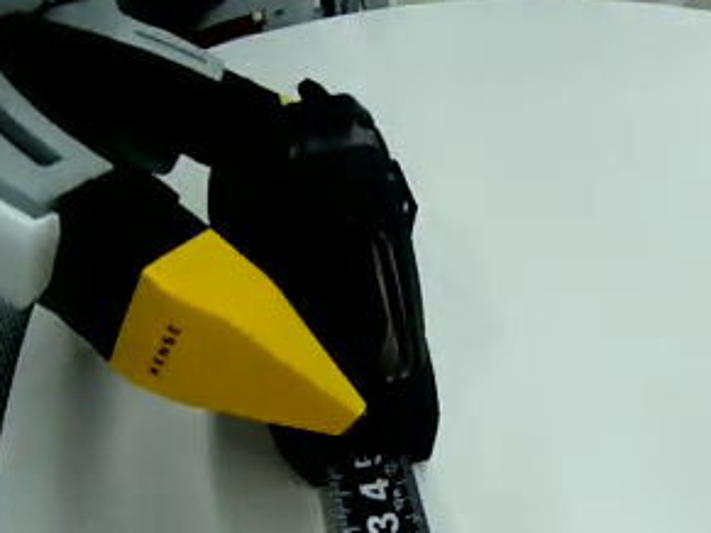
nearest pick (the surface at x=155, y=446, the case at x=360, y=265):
the case at x=360, y=265
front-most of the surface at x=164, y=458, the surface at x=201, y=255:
the surface at x=201, y=255
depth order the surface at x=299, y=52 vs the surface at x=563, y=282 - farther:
the surface at x=299, y=52
